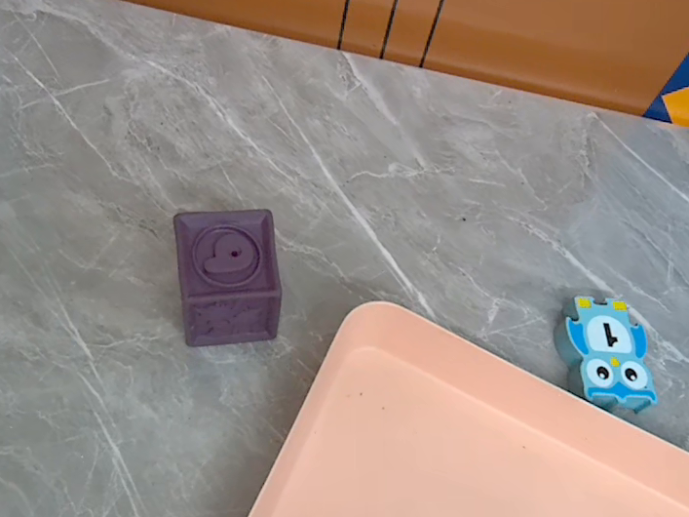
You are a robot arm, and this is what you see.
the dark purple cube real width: 0.053m.
